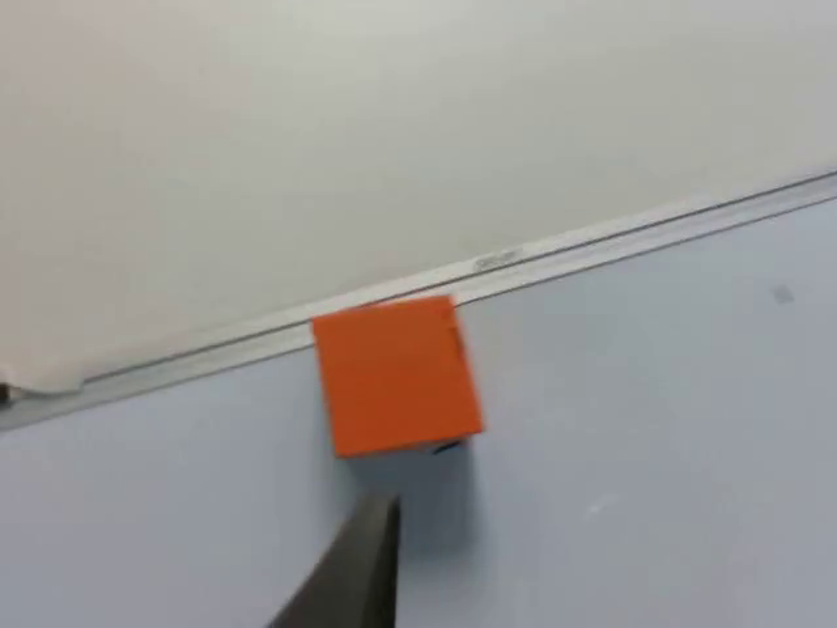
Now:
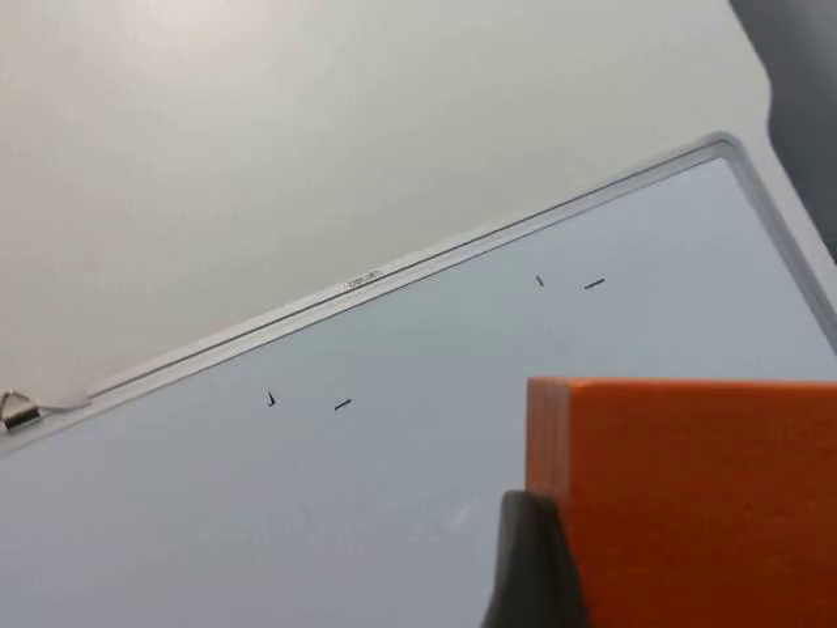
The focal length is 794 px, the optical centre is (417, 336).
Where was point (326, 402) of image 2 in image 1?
hidden
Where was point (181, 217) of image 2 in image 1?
[247, 139]
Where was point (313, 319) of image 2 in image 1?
hidden
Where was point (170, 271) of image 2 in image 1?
[220, 215]
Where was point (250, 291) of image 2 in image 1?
[327, 258]
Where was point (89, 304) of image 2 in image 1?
[103, 248]
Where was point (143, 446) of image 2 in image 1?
[143, 464]
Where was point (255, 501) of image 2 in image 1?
[286, 571]
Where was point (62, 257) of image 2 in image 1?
[77, 176]
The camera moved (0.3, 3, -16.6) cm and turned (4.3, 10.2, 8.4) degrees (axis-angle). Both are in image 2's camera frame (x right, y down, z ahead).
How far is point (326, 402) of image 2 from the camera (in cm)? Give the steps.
Same point in image 1: hidden, so can't triangulate
Estimated depth ~ 47.7 cm
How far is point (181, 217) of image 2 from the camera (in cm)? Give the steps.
Same point in image 1: (247, 139)
Lens distortion: small
Without the rotation = (247, 139) rotated by (-4.3, -10.2, -8.4) degrees = (71, 230)
Shift in x = 71 - 181 = -110 px
Pixels from centre = 71 - 417 = -346 px
Depth = (focal length * move right - pixels from centre * move ahead) / shift = (794 * 0.3 - (-346) * (-16.6)) / (-110) = (238.2 - 5743.6) / (-110) = -5505.4 / (-110) = 50.0 cm
